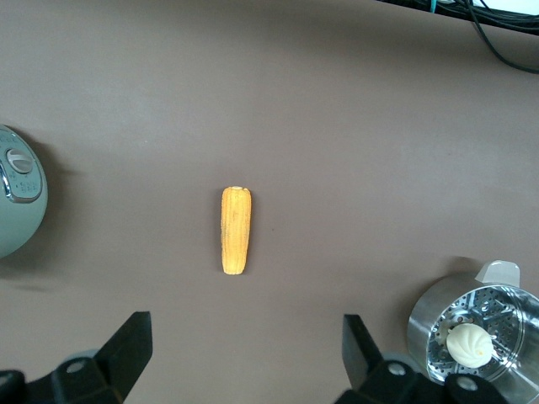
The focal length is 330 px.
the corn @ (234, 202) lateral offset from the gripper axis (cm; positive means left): +4.8
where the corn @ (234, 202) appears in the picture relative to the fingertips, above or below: above
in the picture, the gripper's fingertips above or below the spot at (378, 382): above
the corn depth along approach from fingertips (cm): 39.5
